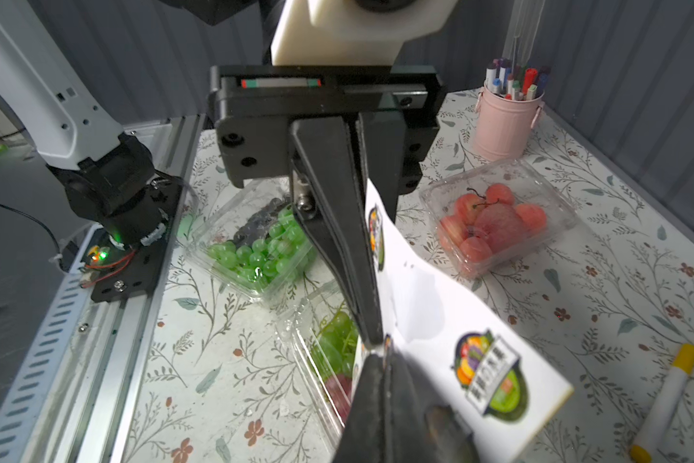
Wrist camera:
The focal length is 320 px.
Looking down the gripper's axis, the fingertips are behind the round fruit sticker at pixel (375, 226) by 3.1 cm.
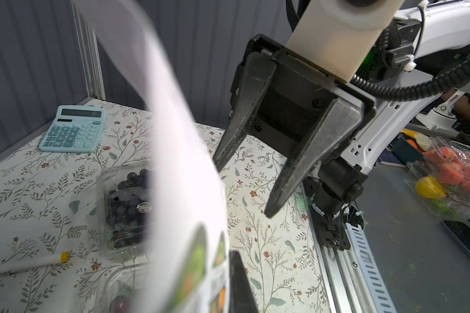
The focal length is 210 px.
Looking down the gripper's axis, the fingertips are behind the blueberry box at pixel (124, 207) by 21.4 cm.
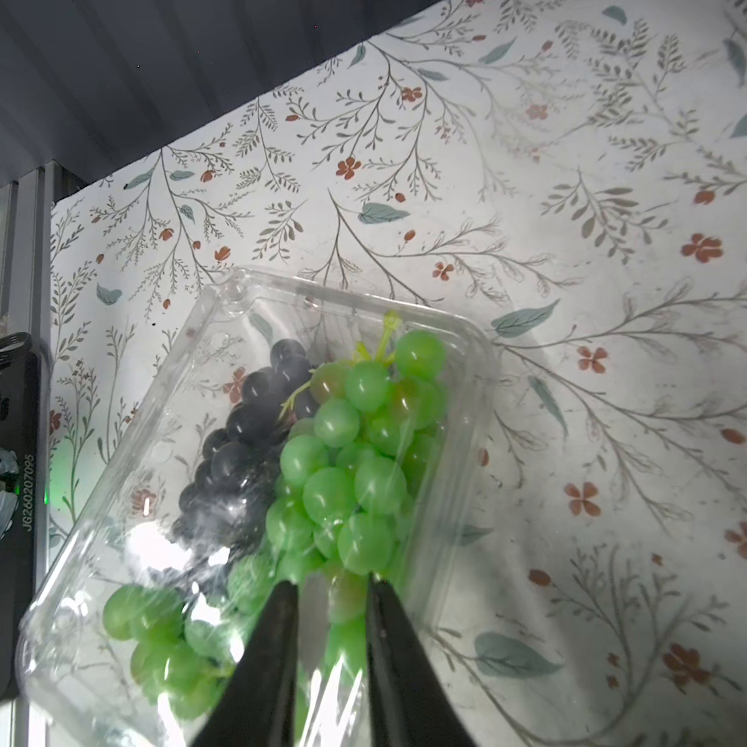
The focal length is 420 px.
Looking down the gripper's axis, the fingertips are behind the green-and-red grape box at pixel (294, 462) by 6.1 cm.
